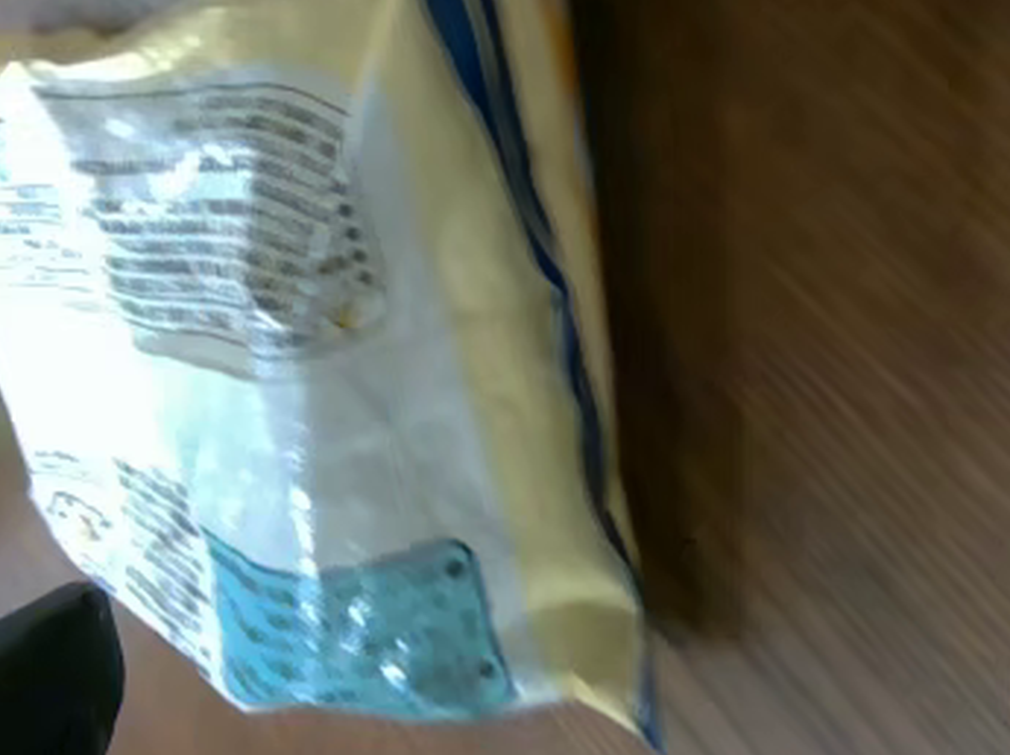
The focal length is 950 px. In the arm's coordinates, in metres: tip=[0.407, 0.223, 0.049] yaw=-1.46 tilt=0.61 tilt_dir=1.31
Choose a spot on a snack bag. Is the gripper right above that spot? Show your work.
Snack bag: at (259, 191)
Going straight down, the gripper lands at: (780, 450)
Offset right in the picture ≈ -0.056 m
Offset up in the picture ≈ 0.040 m
Picture right, in the arm's axes = (cos(yaw), sin(yaw)) = (cos(-1.46), sin(-1.46)) = (0.111, -0.994)
Picture up, in the arm's axes = (-sin(yaw), cos(yaw)) = (0.994, 0.111)
Move = offset right × picture right + offset up × picture up = -0.056 × (0.111, -0.994) + 0.040 × (0.994, 0.111) = (0.034, 0.060) m
Target = tip + move = (0.407, 0.223) + (0.034, 0.060) = (0.441, 0.283) m
Length of the move = √(0.034² + 0.060²) = 0.069 m
Lined up (within 0.02 m)? 0.069 ≥ 0.02, so no
